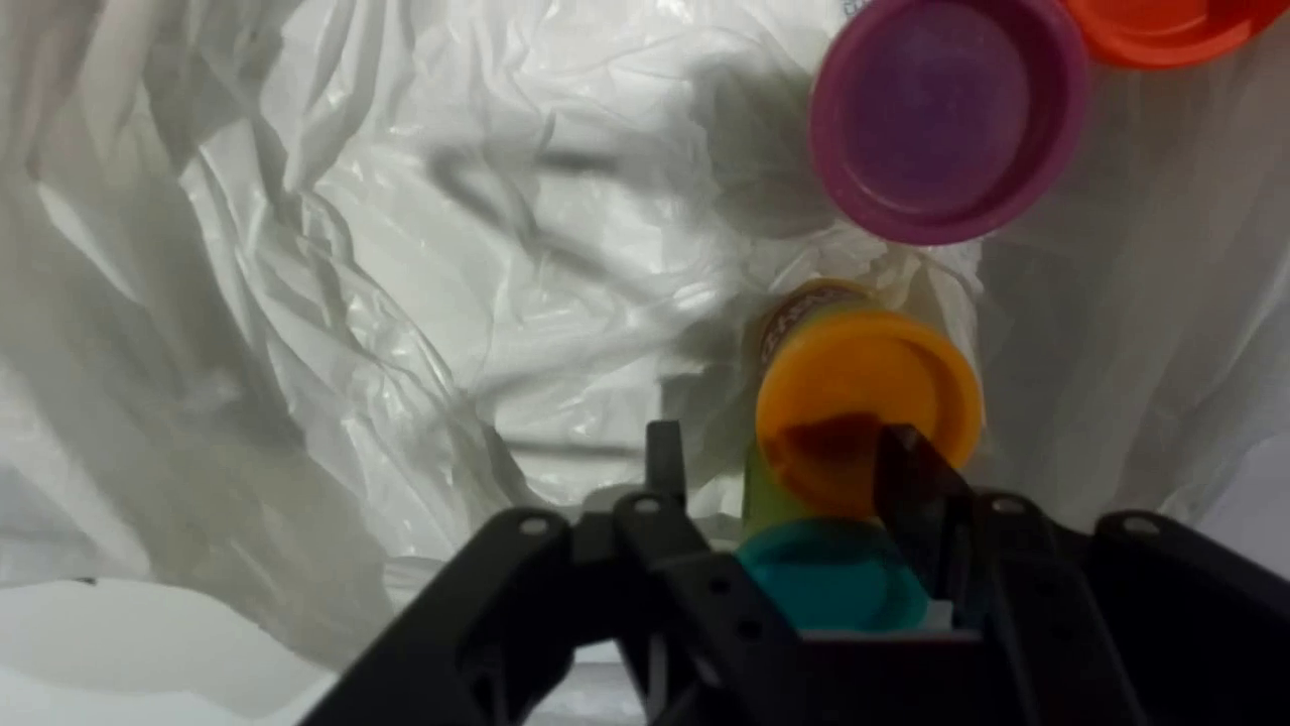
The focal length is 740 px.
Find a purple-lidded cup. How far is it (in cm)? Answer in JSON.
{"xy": [951, 82], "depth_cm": 14.2}
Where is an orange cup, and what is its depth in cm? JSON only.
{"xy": [867, 371], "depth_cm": 16.8}
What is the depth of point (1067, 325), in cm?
20.9
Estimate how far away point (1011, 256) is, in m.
0.203
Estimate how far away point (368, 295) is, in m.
0.206
